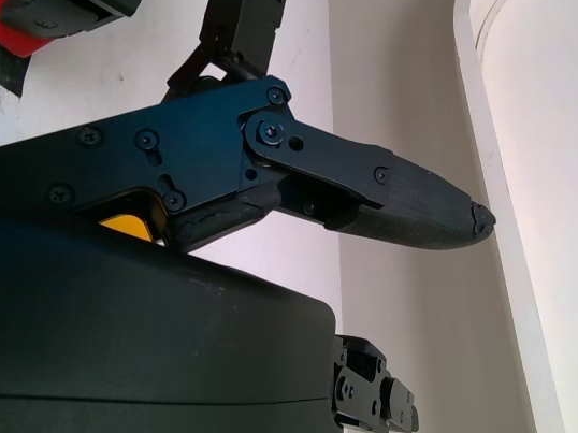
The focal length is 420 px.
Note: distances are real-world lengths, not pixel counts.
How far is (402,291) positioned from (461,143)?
326 mm

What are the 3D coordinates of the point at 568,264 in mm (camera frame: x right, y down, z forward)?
(486, 84, 719)

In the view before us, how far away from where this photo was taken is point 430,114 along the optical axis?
2.964 ft

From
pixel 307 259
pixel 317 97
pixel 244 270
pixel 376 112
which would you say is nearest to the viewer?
pixel 244 270

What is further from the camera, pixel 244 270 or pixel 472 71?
pixel 472 71

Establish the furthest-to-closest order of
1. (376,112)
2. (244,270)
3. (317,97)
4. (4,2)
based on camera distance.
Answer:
(376,112) → (317,97) → (244,270) → (4,2)

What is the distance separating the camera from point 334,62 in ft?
3.15

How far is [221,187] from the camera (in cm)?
8.3

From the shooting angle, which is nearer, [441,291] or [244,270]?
[244,270]

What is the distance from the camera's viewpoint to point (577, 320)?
682 mm

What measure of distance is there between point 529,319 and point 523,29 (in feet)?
2.39

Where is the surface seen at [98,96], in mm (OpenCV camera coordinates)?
(-115, -73, 254)

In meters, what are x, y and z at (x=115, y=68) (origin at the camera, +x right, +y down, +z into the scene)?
(-0.112, -0.096, 0.270)

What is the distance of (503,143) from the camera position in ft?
2.82

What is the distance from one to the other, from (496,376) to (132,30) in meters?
0.70

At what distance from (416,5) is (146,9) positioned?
35.25 inches

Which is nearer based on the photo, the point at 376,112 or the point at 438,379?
the point at 438,379

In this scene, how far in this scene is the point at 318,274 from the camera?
0.63 metres

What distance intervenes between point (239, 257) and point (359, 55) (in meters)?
0.74

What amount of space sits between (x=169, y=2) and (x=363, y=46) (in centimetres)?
74.2

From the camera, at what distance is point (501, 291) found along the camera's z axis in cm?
66.4

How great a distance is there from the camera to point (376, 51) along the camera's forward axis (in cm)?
98.0

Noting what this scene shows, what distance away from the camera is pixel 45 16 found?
0.569ft
